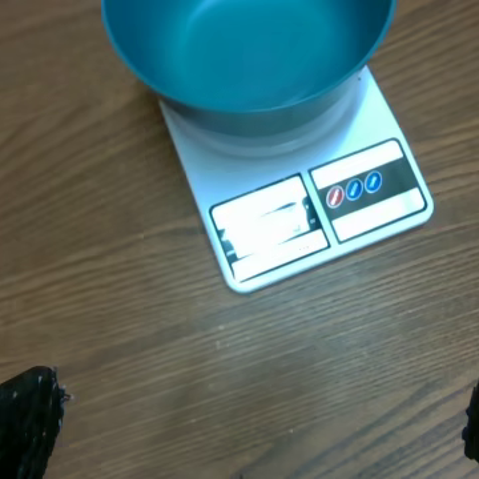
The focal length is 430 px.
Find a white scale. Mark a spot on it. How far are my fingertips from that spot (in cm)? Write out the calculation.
Where the fingertips would meet: at (268, 393), depth: about 9.5 cm
White scale: at (308, 192), depth: about 29.7 cm
Ahead = object depth - fingertip depth = 29.7 - 9.5 = 20.2 cm
Right of the fingertips: about 2.5 cm
Down from the fingertips: about -6.7 cm
Distance = sqrt(ahead^2 + right^2 + down^2) = sqrt(20.2^2 + 2.5^2 + (-6.7)^2) = 21.4 cm
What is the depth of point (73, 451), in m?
0.277
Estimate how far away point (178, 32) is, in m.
0.300
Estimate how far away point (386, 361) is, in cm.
28.7
